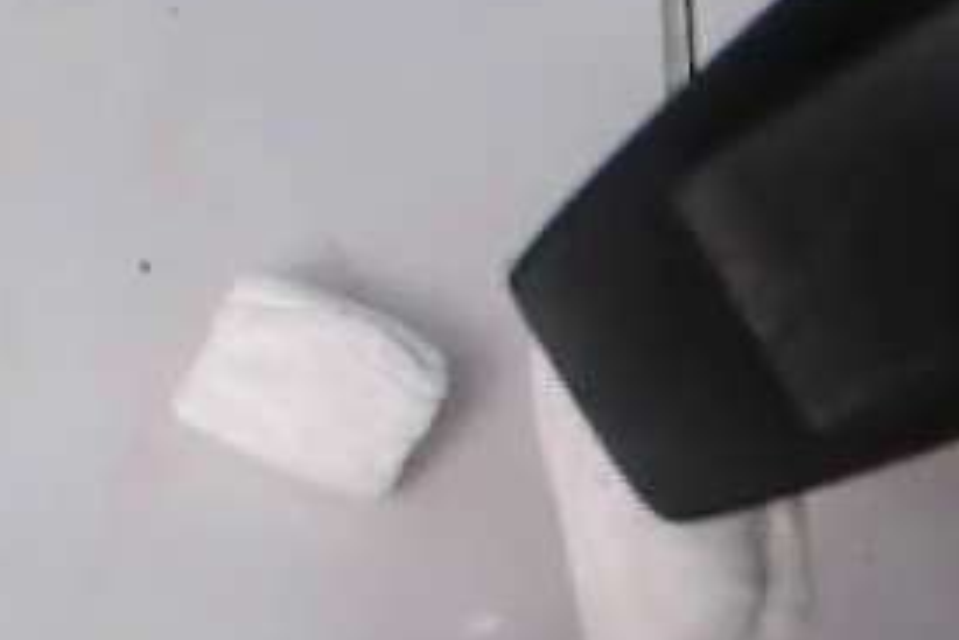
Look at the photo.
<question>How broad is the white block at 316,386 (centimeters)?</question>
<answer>Around 2.7cm.</answer>
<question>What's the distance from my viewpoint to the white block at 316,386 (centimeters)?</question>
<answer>Around 20.0cm.</answer>
